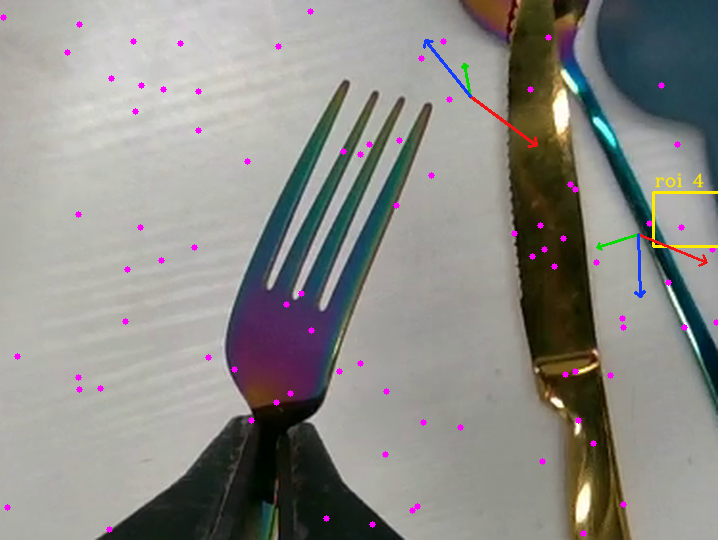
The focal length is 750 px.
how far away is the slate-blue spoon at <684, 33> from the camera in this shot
Roughly 20.1 cm

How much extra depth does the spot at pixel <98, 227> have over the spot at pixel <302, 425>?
Roughly 8.1 cm

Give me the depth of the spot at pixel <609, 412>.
Roughly 22.0 cm

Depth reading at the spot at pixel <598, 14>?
Roughly 20.8 cm

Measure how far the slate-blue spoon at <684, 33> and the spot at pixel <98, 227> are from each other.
Roughly 16.5 cm

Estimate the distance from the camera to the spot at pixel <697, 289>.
Roughly 21.6 cm

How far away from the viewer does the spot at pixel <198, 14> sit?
Roughly 20.9 cm

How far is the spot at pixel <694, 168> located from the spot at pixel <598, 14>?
Roughly 4.8 cm

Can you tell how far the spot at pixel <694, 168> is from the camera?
Roughly 21.3 cm

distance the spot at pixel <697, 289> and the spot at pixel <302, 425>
Roughly 13.5 cm

